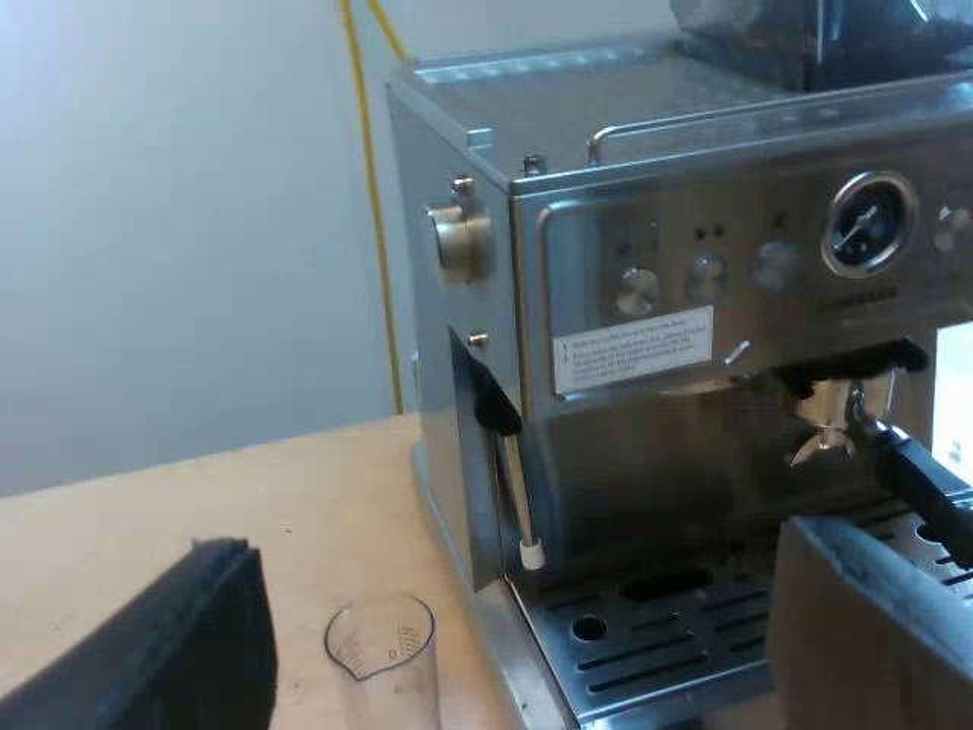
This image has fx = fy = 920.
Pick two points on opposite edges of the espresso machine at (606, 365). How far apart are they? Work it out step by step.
Actual span ≈ 29.8 cm
Edge pixels: (413, 367), (933, 362)
Apparent span = √((933 - 413)² + (367 - 362)²) = 520 px
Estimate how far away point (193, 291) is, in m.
1.112
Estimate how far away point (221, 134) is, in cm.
105.7
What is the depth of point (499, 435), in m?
0.493
